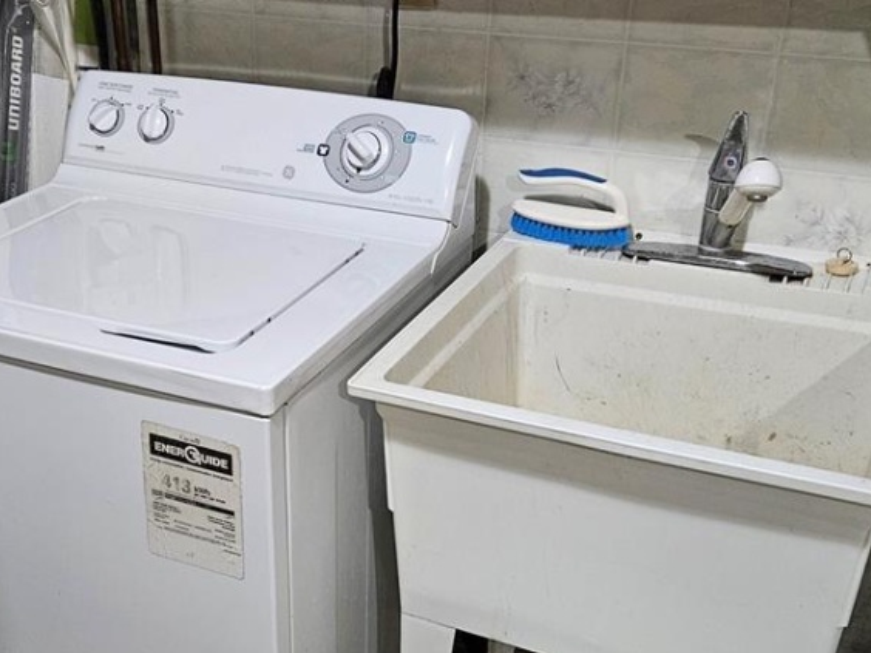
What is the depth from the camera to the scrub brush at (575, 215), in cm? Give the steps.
Opposite edges: (511, 210), (633, 230)
True size across the view ≈ 16.6 cm
Apparent size = √((633 - 511)² + (230 - 210)²) = 124 px
Focal length ≈ 1120 px
Depth = focal length · true size / apparent size = 1120 · 16.6 / 124 = 149.9 cm
